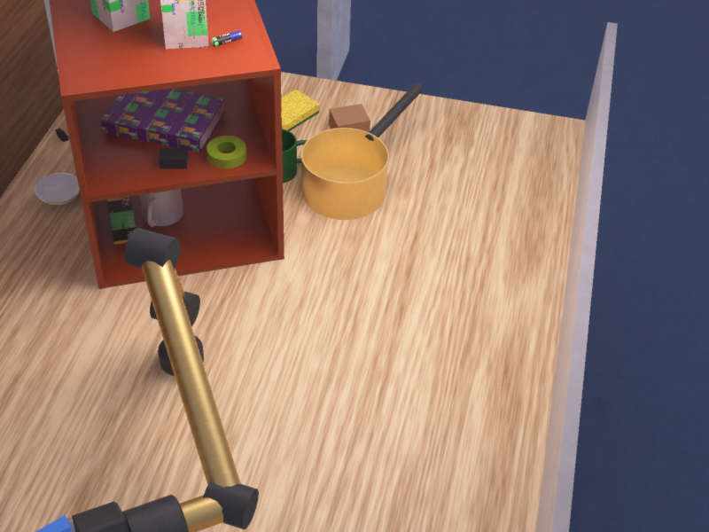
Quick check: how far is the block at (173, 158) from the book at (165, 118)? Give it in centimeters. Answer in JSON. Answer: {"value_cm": 11}
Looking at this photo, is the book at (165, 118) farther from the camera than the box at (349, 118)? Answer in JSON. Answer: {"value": false}
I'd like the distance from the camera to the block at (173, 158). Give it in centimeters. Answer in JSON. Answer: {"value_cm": 182}
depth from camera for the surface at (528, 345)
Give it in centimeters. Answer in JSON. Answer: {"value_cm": 186}
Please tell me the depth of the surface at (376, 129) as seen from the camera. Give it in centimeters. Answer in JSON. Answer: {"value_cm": 212}
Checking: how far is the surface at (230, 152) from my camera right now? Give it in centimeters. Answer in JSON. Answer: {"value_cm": 183}
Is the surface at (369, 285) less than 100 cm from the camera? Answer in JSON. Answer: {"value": false}
